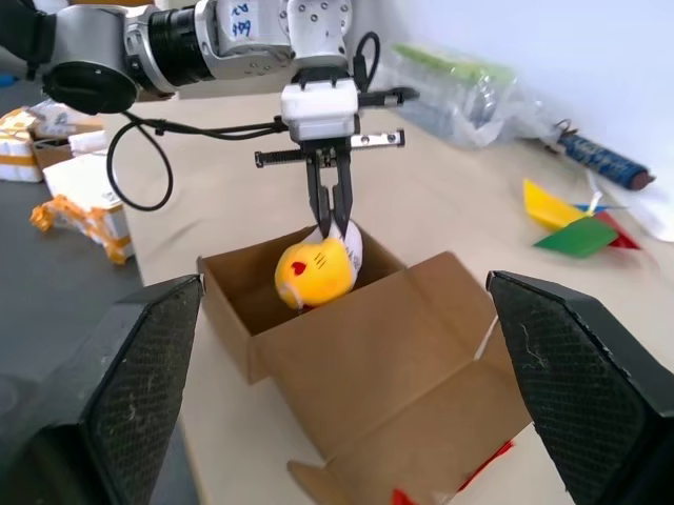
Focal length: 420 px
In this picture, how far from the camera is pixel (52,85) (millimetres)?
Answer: 313 mm
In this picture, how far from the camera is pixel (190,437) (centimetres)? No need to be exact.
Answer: 27 cm
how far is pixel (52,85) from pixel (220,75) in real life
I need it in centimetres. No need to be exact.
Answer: 13 cm
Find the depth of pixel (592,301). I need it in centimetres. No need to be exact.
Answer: 7 cm
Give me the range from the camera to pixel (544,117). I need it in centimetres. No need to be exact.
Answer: 71 cm
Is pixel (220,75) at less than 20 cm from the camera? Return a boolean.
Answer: false
